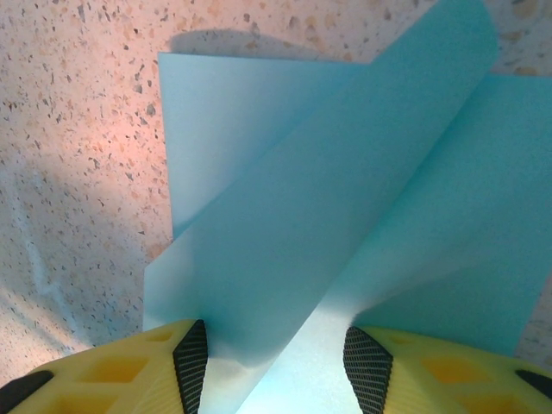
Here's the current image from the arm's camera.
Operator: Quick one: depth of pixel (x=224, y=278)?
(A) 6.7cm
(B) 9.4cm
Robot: (B) 9.4cm
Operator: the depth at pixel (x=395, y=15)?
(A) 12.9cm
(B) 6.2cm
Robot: (B) 6.2cm
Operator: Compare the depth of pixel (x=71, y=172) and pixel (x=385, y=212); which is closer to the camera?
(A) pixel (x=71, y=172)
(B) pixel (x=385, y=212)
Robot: (B) pixel (x=385, y=212)
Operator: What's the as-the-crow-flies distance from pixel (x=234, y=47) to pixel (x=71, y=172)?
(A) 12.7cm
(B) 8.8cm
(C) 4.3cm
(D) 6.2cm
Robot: (B) 8.8cm
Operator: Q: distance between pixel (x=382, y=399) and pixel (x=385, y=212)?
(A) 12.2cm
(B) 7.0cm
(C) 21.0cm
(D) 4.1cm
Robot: (D) 4.1cm
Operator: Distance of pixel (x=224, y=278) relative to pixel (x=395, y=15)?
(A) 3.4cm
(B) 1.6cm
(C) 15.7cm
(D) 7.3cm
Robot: (D) 7.3cm
